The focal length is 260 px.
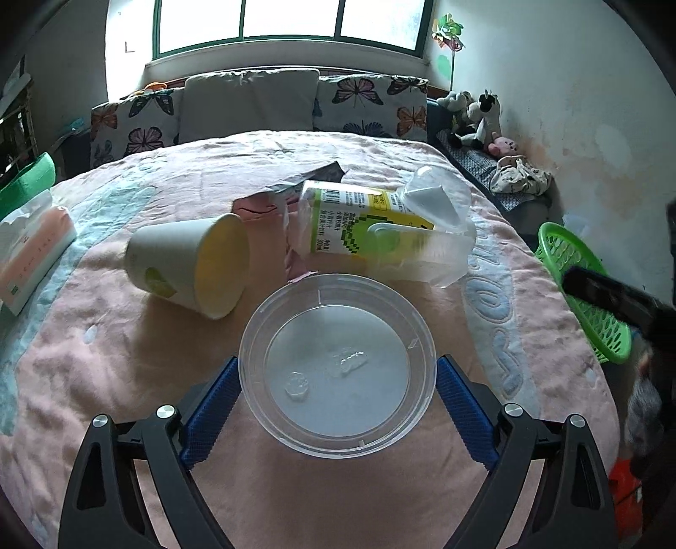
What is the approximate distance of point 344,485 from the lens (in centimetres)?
11.4

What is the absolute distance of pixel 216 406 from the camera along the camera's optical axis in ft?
0.266

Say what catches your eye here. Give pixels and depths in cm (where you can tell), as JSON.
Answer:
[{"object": "pink blanket", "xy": [106, 359]}, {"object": "clear plastic lid", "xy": [338, 365]}, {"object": "tipped paper cup", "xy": [190, 264], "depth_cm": 12.8}, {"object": "juice carton", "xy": [359, 224], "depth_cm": 19.9}]

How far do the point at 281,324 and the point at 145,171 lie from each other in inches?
16.81

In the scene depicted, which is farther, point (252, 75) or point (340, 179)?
point (252, 75)

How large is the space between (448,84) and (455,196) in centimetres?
166.7

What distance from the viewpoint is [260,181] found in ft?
0.999

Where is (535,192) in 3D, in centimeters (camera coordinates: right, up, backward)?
(79.4, 37.9, -76.7)

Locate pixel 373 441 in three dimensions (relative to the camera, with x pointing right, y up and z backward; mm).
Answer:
(16, -68, -99)

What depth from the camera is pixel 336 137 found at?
44.6 cm

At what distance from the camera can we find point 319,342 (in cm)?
12.4

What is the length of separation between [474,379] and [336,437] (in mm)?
121

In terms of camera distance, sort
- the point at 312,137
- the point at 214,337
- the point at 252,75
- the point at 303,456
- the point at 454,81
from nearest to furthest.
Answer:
1. the point at 303,456
2. the point at 214,337
3. the point at 312,137
4. the point at 252,75
5. the point at 454,81

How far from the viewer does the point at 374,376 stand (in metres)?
0.117

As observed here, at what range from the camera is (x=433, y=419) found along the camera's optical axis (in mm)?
143

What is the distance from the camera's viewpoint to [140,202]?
26.6cm

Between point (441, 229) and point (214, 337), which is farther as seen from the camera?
point (441, 229)

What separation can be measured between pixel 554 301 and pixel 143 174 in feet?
2.053
